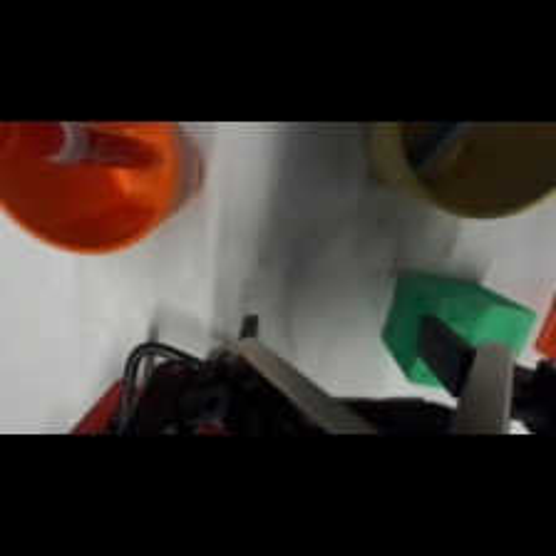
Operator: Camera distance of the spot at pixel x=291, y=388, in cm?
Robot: Around 8.3 centimetres.
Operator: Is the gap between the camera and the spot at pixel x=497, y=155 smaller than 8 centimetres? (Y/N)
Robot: N
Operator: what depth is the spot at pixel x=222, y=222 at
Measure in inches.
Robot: 7.9 inches, roughly.
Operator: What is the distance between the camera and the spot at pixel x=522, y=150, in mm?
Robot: 140 millimetres.
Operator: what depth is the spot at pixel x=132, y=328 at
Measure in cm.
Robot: Its depth is about 22.2 centimetres.
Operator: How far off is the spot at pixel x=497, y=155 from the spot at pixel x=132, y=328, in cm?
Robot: roughly 25.1 centimetres
